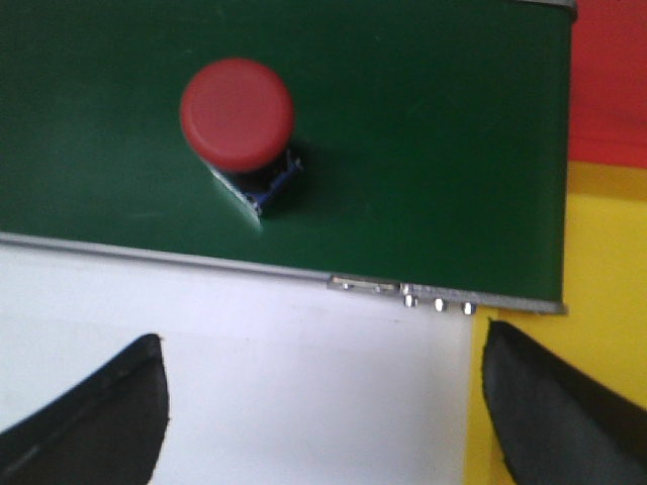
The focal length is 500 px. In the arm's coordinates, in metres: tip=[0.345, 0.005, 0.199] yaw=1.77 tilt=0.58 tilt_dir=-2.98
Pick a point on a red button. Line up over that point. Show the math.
Red button: pixel (237, 110)
Going straight down, the gripper lands at: (324, 351)
Offset right in the image ~ -0.030 m
Offset up in the image ~ 0.080 m
Image right, in the arm's axes = (cos(yaw), sin(yaw)) = (cos(1.77), sin(1.77)) = (-0.198, 0.980)
Image up, in the arm's axes = (-sin(yaw), cos(yaw)) = (-0.980, -0.198)
Move = offset right * image right + offset up * image up = -0.030 * (-0.198, 0.980) + 0.080 * (-0.980, -0.198) = (-0.072, -0.045) m
Goal = tip + move = (0.345, 0.005) + (-0.072, -0.045) = (0.273, -0.040) m
Distance to move = sqrt((-0.072)**2 + (-0.045)**2) = 0.085 m
Already lined up (within 0.02 m)? 0.085 >= 0.02, so no
